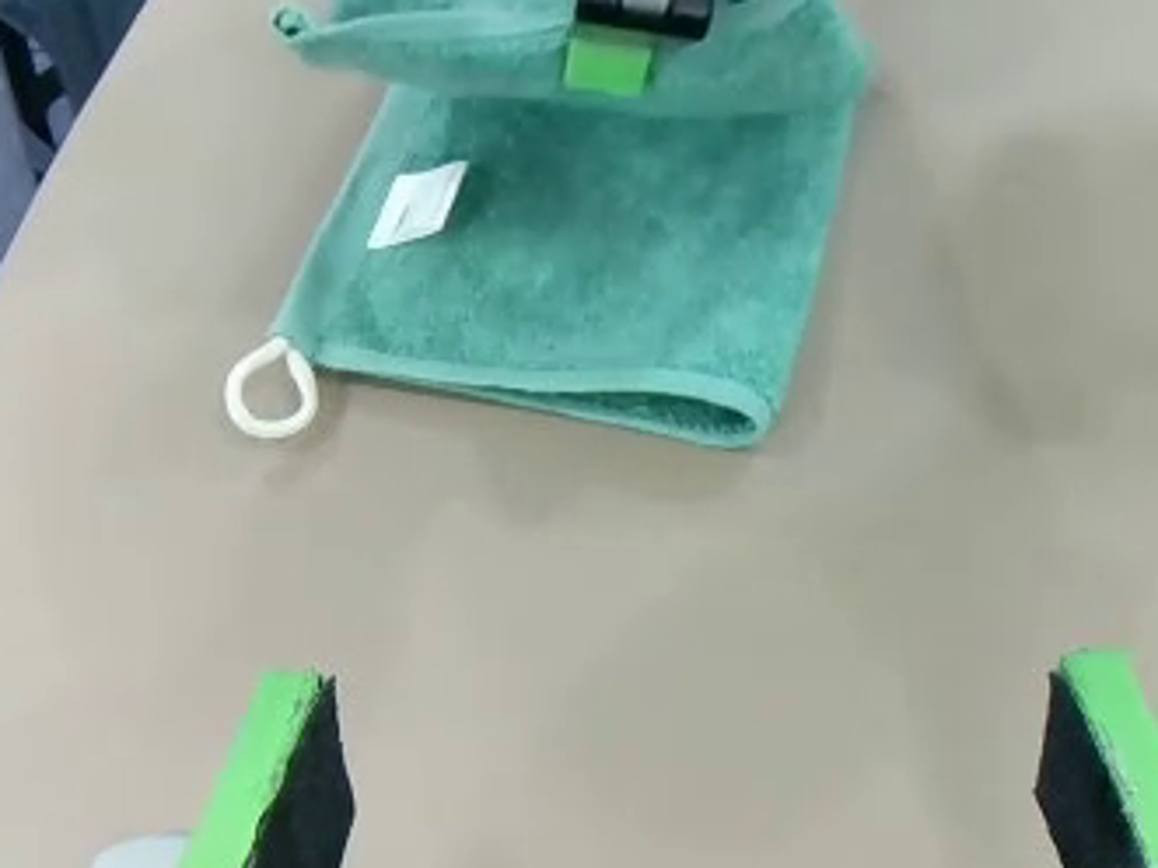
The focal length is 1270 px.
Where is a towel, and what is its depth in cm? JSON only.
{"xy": [575, 236], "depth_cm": 41.5}
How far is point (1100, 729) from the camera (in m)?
0.12
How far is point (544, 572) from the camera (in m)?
0.35
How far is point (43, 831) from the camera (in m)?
0.30
